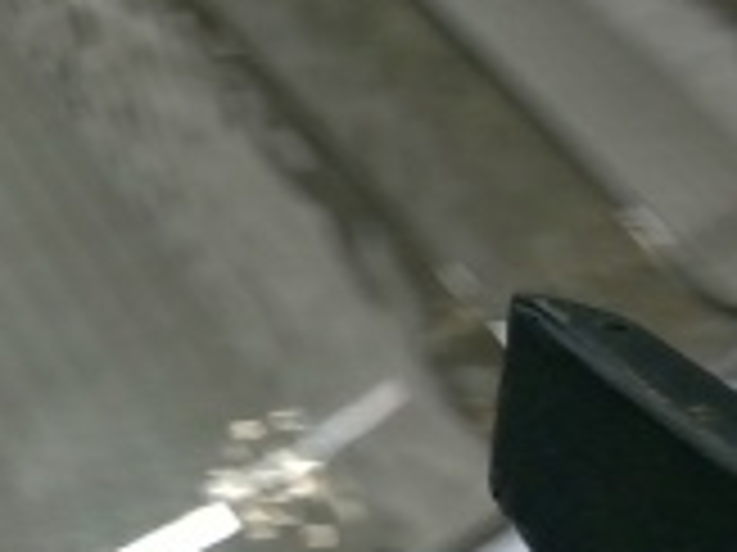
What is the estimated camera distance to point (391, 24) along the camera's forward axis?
0.233m

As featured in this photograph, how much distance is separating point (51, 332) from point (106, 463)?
3.7 centimetres

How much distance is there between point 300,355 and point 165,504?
45 mm

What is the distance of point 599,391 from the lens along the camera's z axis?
0.296 ft

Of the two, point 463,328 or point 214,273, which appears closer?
point 463,328

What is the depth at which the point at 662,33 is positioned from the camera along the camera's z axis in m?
0.362

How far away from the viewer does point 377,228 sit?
0.187m

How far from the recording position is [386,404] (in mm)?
205

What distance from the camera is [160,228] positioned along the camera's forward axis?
255 mm

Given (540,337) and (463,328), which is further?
(463,328)

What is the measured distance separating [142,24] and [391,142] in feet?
0.218

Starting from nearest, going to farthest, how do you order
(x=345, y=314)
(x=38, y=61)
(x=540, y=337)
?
1. (x=540, y=337)
2. (x=345, y=314)
3. (x=38, y=61)

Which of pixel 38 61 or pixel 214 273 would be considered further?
pixel 38 61

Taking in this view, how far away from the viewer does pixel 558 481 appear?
0.096 meters

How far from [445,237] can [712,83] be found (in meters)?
0.153

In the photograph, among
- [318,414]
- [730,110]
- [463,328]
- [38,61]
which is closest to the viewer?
[463,328]

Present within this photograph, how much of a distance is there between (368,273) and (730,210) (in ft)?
0.565

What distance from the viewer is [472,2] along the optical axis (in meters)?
0.360

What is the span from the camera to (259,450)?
0.229 metres

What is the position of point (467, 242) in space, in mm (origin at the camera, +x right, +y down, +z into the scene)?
(21, -8, 237)

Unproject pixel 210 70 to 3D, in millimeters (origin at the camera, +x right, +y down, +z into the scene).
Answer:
(-34, -44, 211)

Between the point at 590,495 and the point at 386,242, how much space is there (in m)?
0.100

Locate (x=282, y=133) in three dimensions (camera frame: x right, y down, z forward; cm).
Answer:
(-1.8, -2.9, 19.9)
